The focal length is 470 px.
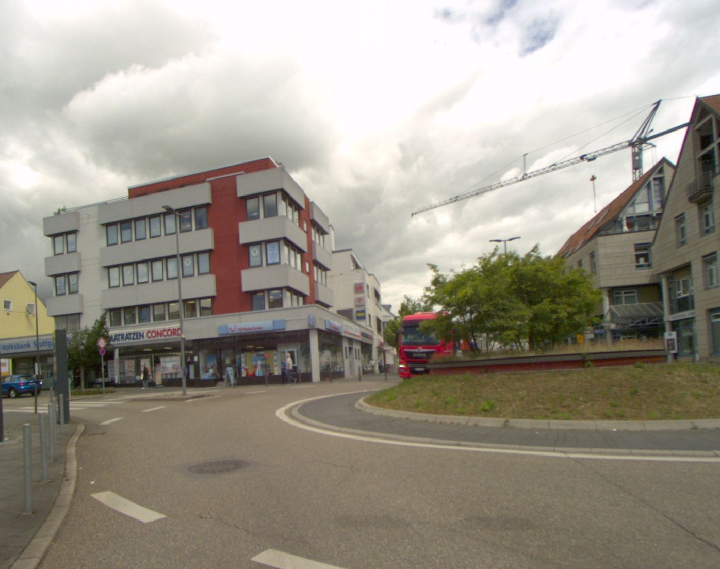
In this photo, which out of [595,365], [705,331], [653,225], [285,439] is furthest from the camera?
[653,225]

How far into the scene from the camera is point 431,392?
12975 millimetres

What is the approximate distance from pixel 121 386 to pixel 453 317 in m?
28.6

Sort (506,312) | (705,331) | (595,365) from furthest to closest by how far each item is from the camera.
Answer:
1. (705,331)
2. (506,312)
3. (595,365)

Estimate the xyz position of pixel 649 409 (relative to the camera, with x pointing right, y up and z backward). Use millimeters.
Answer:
(5664, -2536, -9858)

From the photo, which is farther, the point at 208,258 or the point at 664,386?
the point at 208,258

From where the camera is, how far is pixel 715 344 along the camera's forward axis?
3208 cm

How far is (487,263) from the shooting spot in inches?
667

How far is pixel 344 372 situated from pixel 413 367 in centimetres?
1303

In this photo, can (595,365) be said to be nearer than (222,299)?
Yes

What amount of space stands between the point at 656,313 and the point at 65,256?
47824mm

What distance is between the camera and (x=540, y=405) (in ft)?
34.6

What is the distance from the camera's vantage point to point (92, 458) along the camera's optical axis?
7.88m

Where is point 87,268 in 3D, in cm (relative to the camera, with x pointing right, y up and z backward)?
(-2361, 149, -3866)

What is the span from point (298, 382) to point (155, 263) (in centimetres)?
1741

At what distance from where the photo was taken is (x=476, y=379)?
43.4 ft

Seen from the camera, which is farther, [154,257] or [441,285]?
[154,257]

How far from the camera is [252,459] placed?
7691mm

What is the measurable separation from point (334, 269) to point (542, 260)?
125 ft

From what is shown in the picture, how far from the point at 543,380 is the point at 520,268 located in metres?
4.07

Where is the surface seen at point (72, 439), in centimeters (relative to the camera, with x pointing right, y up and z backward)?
(-668, -351, -973)

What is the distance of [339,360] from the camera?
3771 centimetres

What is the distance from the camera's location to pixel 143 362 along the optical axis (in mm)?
32968
